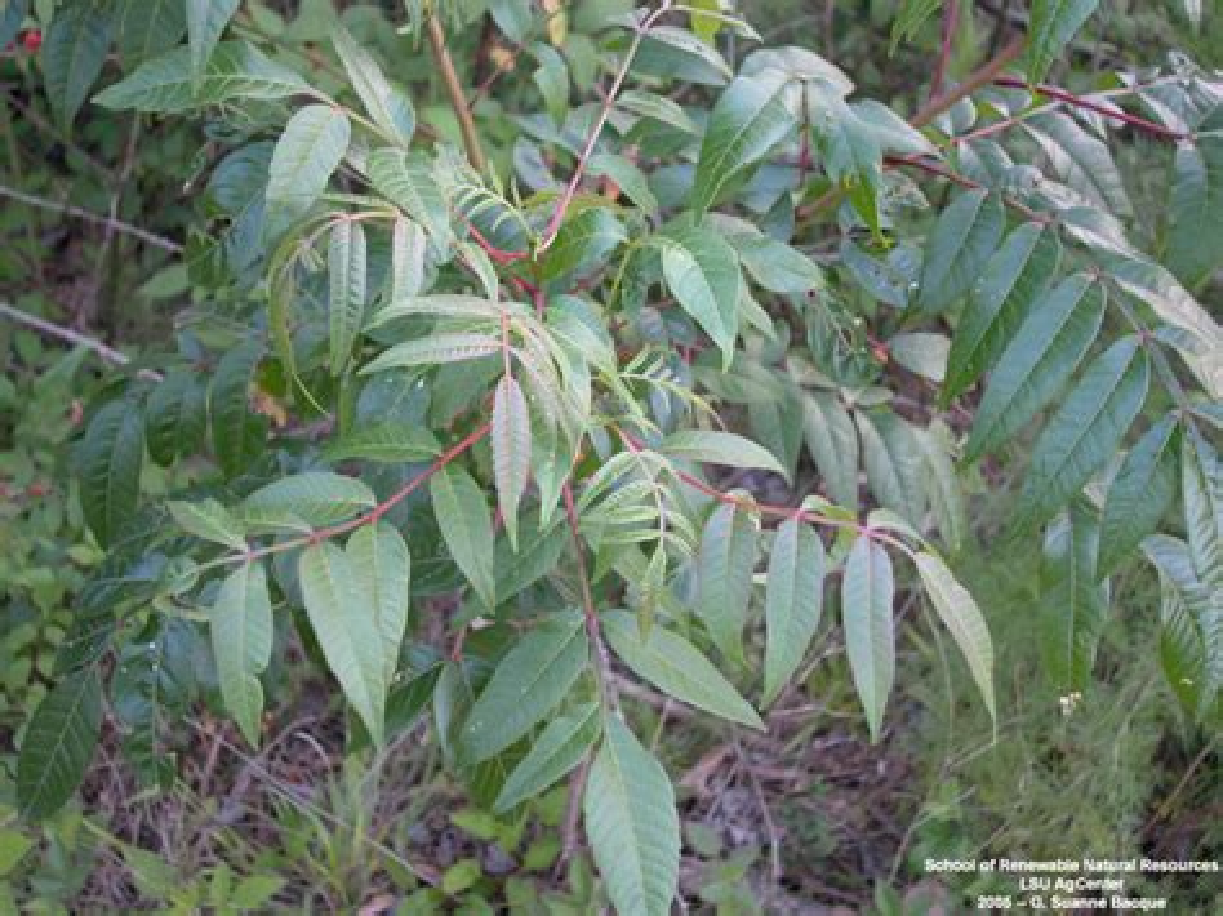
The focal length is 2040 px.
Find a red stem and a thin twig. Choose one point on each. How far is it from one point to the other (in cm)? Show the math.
Red stem: at (765, 507), depth ~ 69.1 cm
Thin twig: at (367, 514), depth ~ 66.8 cm
Difference across the image ~ 13.2 cm
Depth difference = 69.1 - 66.8 = 2.3 cm
Distance = sqrt(difference across the image**2 + depth difference**2) = sqrt(13.2**2 + 2.3**2) = 13.4 cm
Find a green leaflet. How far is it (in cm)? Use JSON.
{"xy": [202, 89], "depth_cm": 67.4}
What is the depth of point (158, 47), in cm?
69.7
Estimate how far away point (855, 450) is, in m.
0.868
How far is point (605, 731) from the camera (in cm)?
68.9
